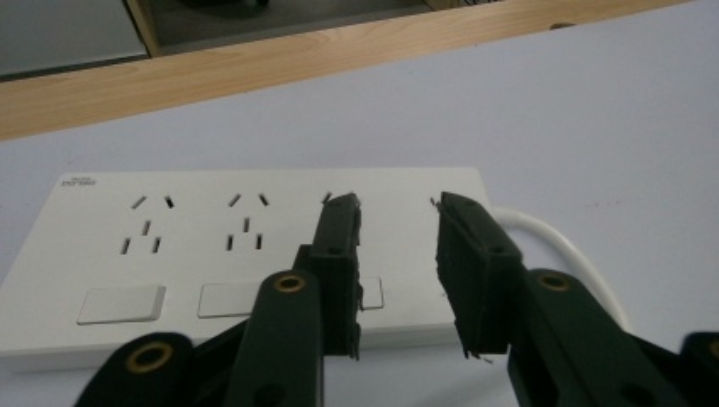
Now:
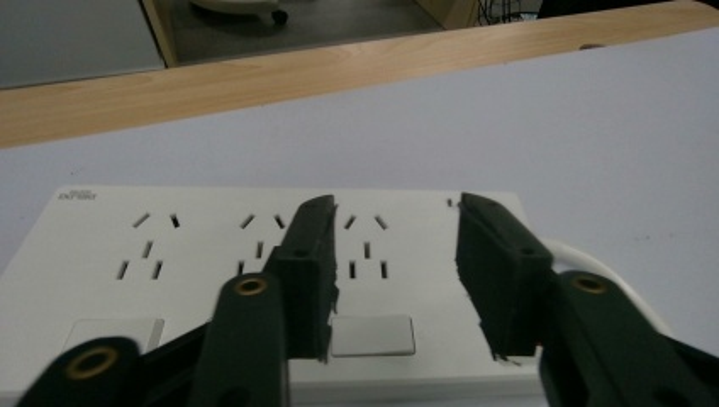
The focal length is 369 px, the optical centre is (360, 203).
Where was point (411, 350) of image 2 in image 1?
[380, 305]
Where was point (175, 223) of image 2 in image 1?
[169, 203]
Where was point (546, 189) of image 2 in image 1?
[509, 163]
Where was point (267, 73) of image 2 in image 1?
[249, 60]
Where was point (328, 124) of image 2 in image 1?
[308, 109]
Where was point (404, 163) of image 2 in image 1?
[379, 144]
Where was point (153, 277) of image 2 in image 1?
[153, 251]
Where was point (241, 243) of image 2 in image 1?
[230, 219]
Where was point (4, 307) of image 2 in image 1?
[24, 281]
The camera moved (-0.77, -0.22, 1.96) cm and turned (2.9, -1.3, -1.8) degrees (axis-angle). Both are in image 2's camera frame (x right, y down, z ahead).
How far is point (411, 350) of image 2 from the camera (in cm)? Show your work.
Match in image 1: (380, 305)
Lens distortion: small
Corrected for the turn = (380, 305) rotated by (-2.9, 1.3, 1.8) degrees = (385, 326)
Disparity in x = 385 - 411 = -26 px
Pixels from centre = 385 - 360 = 25 px
Depth = (focal length × move right - pixels from centre × move ahead) / disparity = (369 × (-0.77) - 25 × 1.96) / (-26) = (-284.13 - 49) / (-26) = -333.13 / (-26) = 12.8 cm
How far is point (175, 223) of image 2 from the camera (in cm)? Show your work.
Match in image 1: (169, 203)
Lens distortion: small
Corrected for the turn = (169, 203) rotated by (-2.9, 1.3, 1.8) degrees = (179, 216)
Disparity in y = 216 - 223 = -7 px, too small to triangulate
Depth ≈ 15.7 cm
